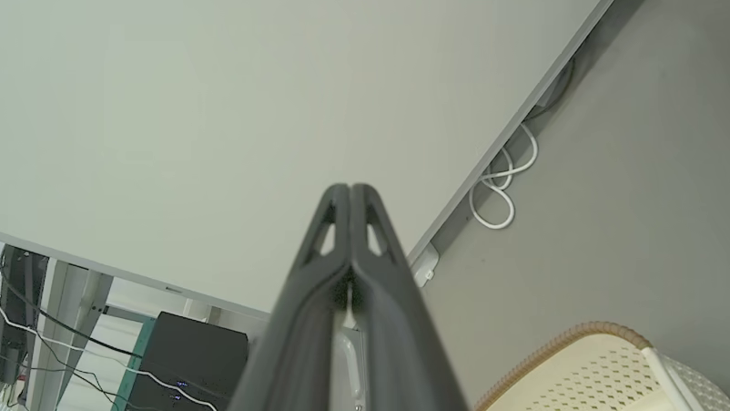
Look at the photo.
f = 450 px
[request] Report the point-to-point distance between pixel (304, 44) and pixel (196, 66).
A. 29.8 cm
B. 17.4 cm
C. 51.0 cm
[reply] B. 17.4 cm
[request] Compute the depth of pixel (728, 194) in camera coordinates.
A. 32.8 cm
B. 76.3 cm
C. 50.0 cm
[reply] C. 50.0 cm
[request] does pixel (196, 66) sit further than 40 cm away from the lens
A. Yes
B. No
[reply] A. Yes
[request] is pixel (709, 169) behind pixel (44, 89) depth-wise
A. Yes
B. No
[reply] B. No
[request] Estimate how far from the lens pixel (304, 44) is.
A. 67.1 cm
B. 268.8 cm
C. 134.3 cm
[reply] A. 67.1 cm
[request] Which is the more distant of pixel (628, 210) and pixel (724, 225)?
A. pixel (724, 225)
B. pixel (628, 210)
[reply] B. pixel (628, 210)
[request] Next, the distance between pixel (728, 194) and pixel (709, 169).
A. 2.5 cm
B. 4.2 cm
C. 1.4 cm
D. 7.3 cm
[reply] B. 4.2 cm
